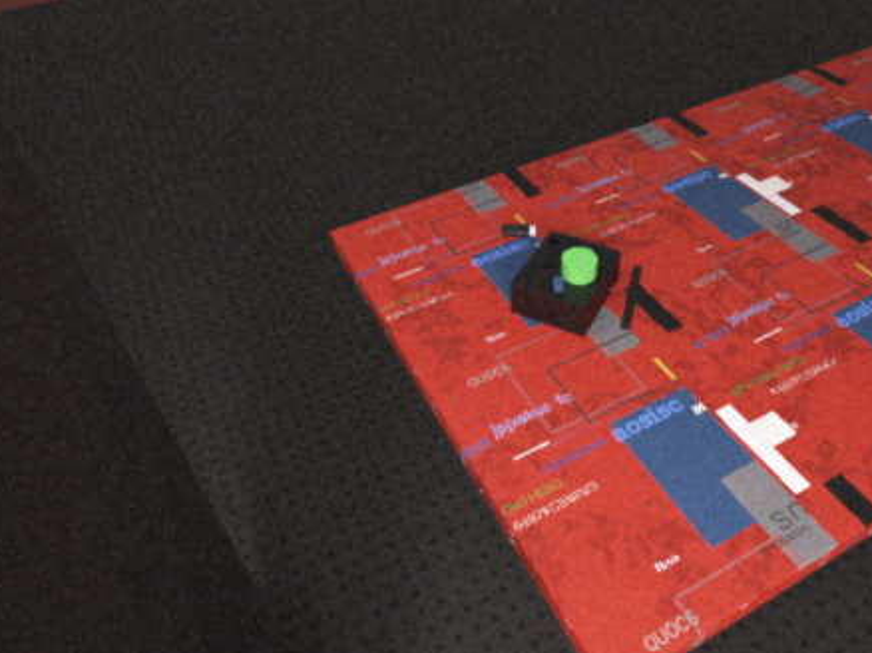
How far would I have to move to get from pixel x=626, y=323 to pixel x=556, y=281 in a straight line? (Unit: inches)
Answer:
3.9
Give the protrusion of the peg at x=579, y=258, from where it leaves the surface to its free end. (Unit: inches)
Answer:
0.9
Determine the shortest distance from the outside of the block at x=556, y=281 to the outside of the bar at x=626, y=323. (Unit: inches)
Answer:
0.6
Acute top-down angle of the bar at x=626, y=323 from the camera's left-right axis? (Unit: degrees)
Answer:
71
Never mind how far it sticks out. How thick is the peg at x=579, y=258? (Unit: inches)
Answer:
1.6
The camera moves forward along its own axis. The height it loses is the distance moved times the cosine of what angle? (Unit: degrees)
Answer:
45
